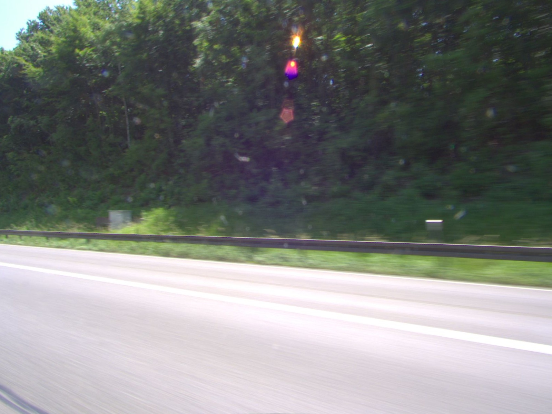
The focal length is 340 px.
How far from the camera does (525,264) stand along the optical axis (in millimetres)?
7779

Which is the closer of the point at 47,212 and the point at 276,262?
the point at 276,262

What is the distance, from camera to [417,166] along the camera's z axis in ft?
48.7

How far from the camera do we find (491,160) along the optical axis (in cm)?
1450

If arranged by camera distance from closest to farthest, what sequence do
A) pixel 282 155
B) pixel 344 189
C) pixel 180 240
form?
pixel 180 240
pixel 344 189
pixel 282 155

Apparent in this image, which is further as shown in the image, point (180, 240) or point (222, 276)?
point (180, 240)

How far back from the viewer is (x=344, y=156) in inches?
705

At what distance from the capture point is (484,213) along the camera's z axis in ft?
36.3

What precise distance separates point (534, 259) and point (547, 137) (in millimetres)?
10594

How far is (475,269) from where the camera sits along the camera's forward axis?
7.86m

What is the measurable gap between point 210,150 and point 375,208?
13.5 meters

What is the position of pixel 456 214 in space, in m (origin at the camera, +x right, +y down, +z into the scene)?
(6.02, 0.23, 11.29)

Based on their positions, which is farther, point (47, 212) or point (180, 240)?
point (47, 212)

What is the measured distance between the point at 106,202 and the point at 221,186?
10611 mm

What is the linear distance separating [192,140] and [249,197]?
894cm

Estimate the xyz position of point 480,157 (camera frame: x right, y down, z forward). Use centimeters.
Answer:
(863, -200, 1437)

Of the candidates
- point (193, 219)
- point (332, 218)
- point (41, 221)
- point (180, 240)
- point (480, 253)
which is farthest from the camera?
point (41, 221)

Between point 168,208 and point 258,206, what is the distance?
6790 millimetres

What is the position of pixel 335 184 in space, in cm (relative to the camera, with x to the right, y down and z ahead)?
(286, -103, 1623)

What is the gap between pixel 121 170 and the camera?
28.6 metres

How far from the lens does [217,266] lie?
1007 cm

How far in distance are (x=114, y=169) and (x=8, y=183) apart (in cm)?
2012

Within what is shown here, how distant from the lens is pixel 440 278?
785cm
